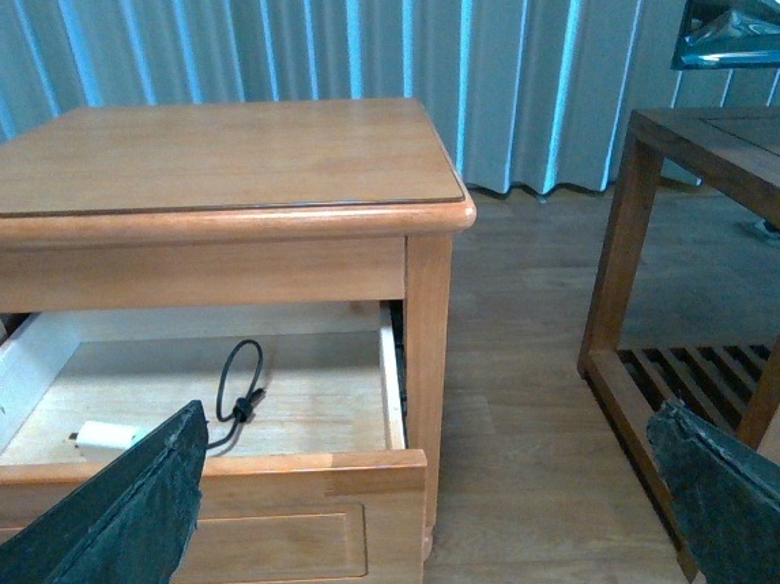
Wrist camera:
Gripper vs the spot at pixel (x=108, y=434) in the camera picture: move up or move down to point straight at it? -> down
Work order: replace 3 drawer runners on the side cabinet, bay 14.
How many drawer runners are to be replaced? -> The work order calls for 3 drawer runners to be replaced.
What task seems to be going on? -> Handling items in a drawer
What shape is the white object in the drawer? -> Roughly cylindrical
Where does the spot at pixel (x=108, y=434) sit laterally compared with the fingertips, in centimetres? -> left by 22.7
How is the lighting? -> The lighting is fairly dim, with a cool bluish glow coming through the curtains.
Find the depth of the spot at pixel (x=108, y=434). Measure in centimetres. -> 43.8
